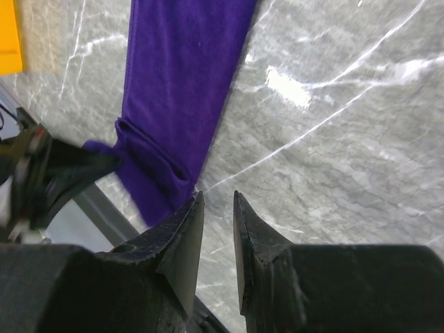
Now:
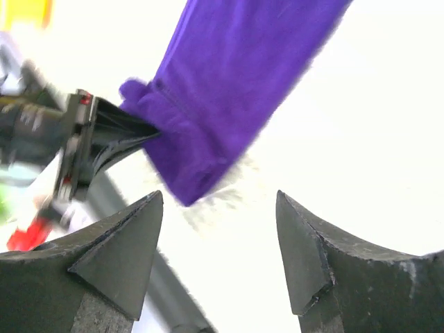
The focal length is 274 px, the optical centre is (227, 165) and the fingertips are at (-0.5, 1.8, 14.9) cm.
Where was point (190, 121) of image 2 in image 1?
[155, 148]
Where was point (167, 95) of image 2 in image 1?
[133, 128]
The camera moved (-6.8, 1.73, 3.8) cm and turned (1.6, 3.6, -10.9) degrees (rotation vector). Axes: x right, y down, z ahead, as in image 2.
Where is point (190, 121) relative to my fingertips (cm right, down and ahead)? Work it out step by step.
Same point in image 1: (155, 148)
Lens distortion: small
Without the rotation = (155, 148) rotated by (-1.6, -3.6, 10.9) degrees = (140, 140)
Shift in x = 140 − 190 = -50 px
Pixels from centre = 140 − 227 = -87 px
Depth = (focal length × move right − pixels from centre × move ahead) / shift = (274 × (-6.8) − (-87) × 3.8) / (-50) = (-1863.2 − (-330.6)) / (-50) = -1532.6 / (-50) = 30.7 cm
Right of the camera = (x − centre x) × depth / focal length = (190 − 227) × 30.7 / 274 = -4.1 cm
Down from the camera = (y − centre y) × depth / focal length = (121 − 165) × 30.7 / 274 = -4.9 cm
From the fingertips = (right, down, depth) − fingertips = (-4.1, -4.9, 30.7) − (-0.5, 1.8, 14.9) = (-3.6, -6.7, 15.8) cm
Between the fingers? no
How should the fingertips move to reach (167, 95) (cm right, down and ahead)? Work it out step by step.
Same point in image 1: (133, 128)
Lens distortion: small
Without the rotation = (133, 128) rotated by (-1.6, -3.6, 10.9) degrees = (122, 116)
Shift in x = 122 − 167 = -45 px
Pixels from centre = 122 − 227 = -105 px
Depth = (focal length × move right − pixels from centre × move ahead) / shift = (274 × (-6.8) − (-105) × 3.8) / (-45) = (-1863.2 − (-399)) / (-45) = -1464.2 / (-45) = 32.5 cm
Right of the camera = (x − centre x) × depth / focal length = (167 − 227) × 32.5 / 274 = -7.1 cm
Down from the camera = (y − centre y) × depth / focal length = (95 − 165) × 32.5 / 274 = -8.3 cm
From the fingertips = (right, down, depth) − fingertips = (-7.1, -8.3, 32.5) − (-0.5, 1.8, 14.9) = (-6.6, -10.1, 17.6) cm
Between the fingers? no
